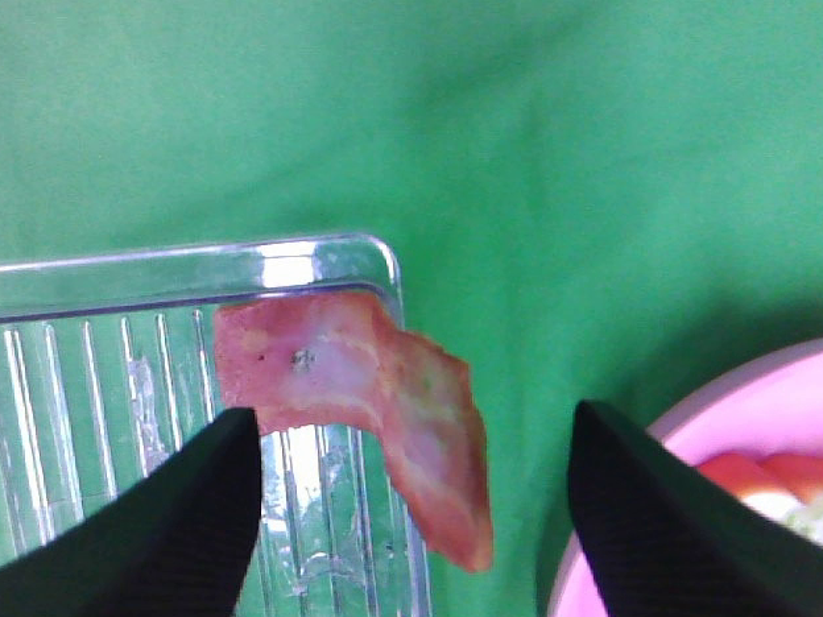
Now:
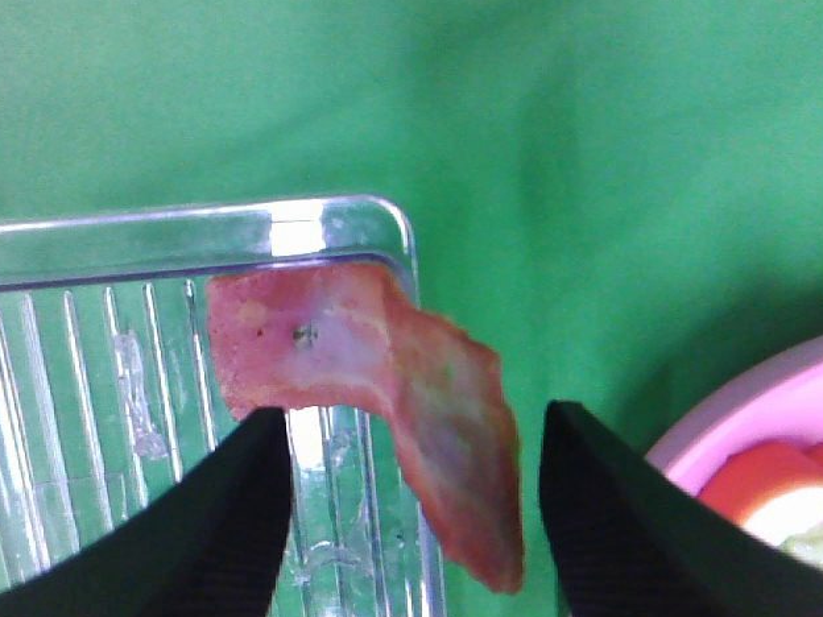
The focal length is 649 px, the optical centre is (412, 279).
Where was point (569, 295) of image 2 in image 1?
[541, 321]
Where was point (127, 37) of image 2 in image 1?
[145, 96]
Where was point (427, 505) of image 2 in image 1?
[412, 505]
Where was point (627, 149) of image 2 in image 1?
[589, 190]
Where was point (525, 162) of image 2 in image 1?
[499, 202]
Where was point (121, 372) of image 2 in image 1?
[134, 395]
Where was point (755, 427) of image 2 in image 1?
[712, 439]
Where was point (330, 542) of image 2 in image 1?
[325, 554]
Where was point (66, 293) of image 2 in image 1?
[86, 323]
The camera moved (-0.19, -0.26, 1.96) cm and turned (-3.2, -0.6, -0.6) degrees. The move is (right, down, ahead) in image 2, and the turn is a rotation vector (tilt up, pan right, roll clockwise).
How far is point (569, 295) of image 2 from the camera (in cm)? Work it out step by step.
Same point in image 1: (541, 321)
Lens distortion: small
Corrected for the turn = (541, 321) rotated by (3.2, 0.6, 0.6) degrees = (548, 286)
Shift in x = 548 - 569 = -21 px
Pixels from centre = 548 - 412 = 136 px
Depth = (focal length * move right - pixels from centre * move ahead) / shift = (649 * (-0.19) - 136 * 1.96) / (-21) = (-123.31 - 266.56) / (-21) = -389.87 / (-21) = 18.6 cm
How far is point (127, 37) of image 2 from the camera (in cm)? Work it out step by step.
Same point in image 1: (145, 96)
Lens distortion: small
Corrected for the turn = (145, 96) rotated by (3.2, 0.6, 0.6) degrees = (150, 54)
Shift in x = 150 - 127 = 23 px
Pixels from centre = 150 - 412 = -262 px
Depth = (focal length * move right - pixels from centre * move ahead) / shift = (649 * (-0.19) - (-262) * 1.96) / 23 = (-123.31 - (-513.52)) / 23 = 390.21 / 23 = 17.0 cm
